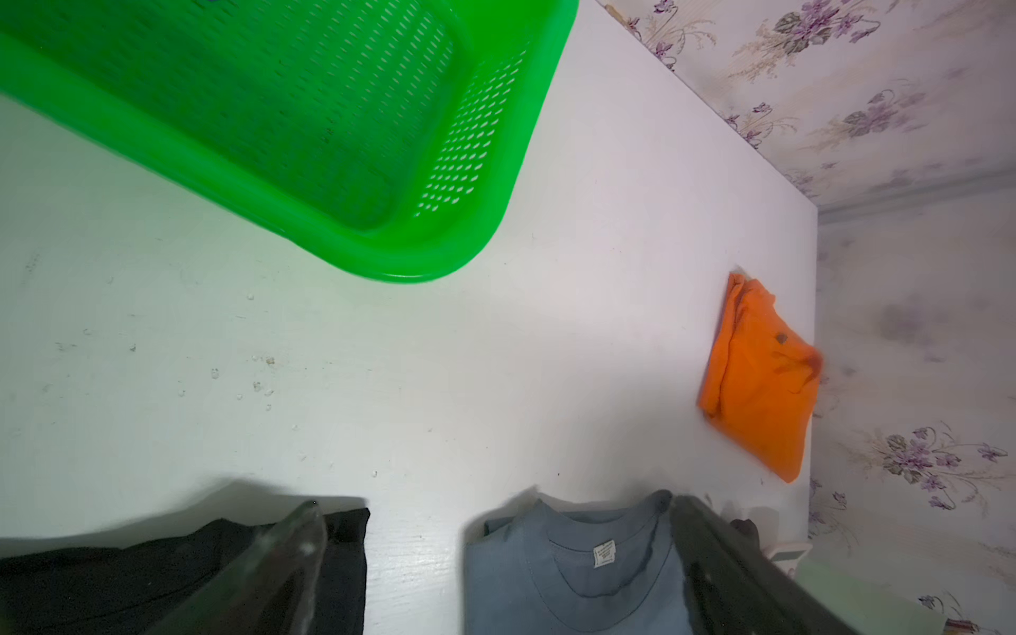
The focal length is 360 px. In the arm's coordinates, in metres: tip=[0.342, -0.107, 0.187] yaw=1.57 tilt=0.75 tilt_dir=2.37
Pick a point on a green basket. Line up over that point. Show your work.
Green basket: pixel (344, 117)
Spot straight below the gripper: (361, 401)
Error right in the picture ~ -0.013 m
Error up in the picture ~ 0.180 m
Picture right, in the arm's axes = (cos(yaw), sin(yaw)) = (cos(1.57), sin(1.57)) = (0.001, 1.000)
Picture up, in the arm's axes = (-sin(yaw), cos(yaw)) = (-1.000, 0.001)
Move = error right * picture right + error up * picture up = -0.013 * (0.001, 1.000) + 0.180 * (-1.000, 0.001) = (-0.180, -0.013) m
New position = tip + move = (0.342, -0.107) + (-0.180, -0.013) = (0.162, -0.120) m
Length of the move = sqrt((-0.180)**2 + (-0.013)**2) = 0.180 m
Lined up before the move (within 0.02 m)? 0.180 >= 0.02, so no
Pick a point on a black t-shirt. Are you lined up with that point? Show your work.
Black t-shirt: pixel (79, 591)
Spot straight below the gripper: (361, 401)
Error right in the picture ~ -0.124 m
Error up in the picture ~ -0.067 m
Picture right, in the arm's axes = (cos(yaw), sin(yaw)) = (cos(1.57), sin(1.57)) = (0.001, 1.000)
Picture up, in the arm's axes = (-sin(yaw), cos(yaw)) = (-1.000, 0.001)
Move = error right * picture right + error up * picture up = -0.124 * (0.001, 1.000) + (-0.067) * (-1.000, 0.001) = (0.067, -0.124) m
New position = tip + move = (0.342, -0.107) + (0.067, -0.124) = (0.409, -0.231) m
Length of the move = sqrt(0.067**2 + (-0.124)**2) = 0.141 m
Lined up (within 0.02 m)? 0.141 >= 0.02, so no
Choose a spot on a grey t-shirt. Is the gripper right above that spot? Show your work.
Grey t-shirt: pixel (537, 587)
Spot straight below the gripper: (361, 401)
Error right in the picture ~ 0.135 m
Error up in the picture ~ -0.152 m
Picture right, in the arm's axes = (cos(yaw), sin(yaw)) = (cos(1.57), sin(1.57)) = (0.001, 1.000)
Picture up, in the arm's axes = (-sin(yaw), cos(yaw)) = (-1.000, 0.001)
Move = error right * picture right + error up * picture up = 0.135 * (0.001, 1.000) + (-0.152) * (-1.000, 0.001) = (0.152, 0.135) m
New position = tip + move = (0.342, -0.107) + (0.152, 0.135) = (0.494, 0.028) m
Length of the move = sqrt(0.152**2 + 0.135**2) = 0.203 m
Lined up (within 0.02 m)? 0.203 >= 0.02, so no
